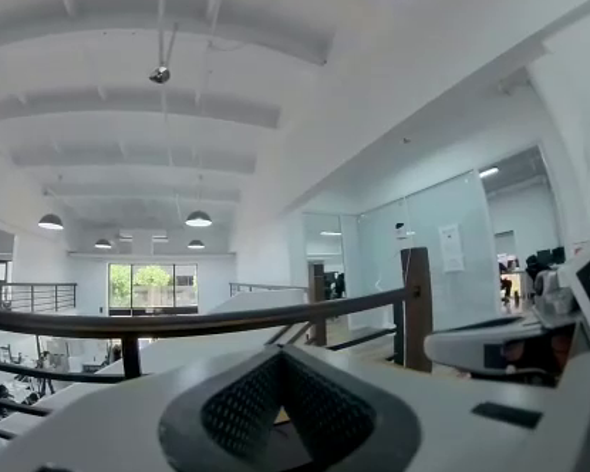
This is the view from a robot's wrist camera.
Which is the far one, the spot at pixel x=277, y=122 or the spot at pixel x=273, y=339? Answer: The spot at pixel x=277, y=122
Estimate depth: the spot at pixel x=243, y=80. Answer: 9.2 ft
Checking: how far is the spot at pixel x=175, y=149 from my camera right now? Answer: 13.5 ft
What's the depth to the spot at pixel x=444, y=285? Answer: 10.2 ft
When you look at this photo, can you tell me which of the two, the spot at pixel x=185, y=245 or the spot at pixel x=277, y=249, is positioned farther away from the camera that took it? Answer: The spot at pixel x=185, y=245
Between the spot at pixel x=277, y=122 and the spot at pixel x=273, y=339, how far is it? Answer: 11.8 ft
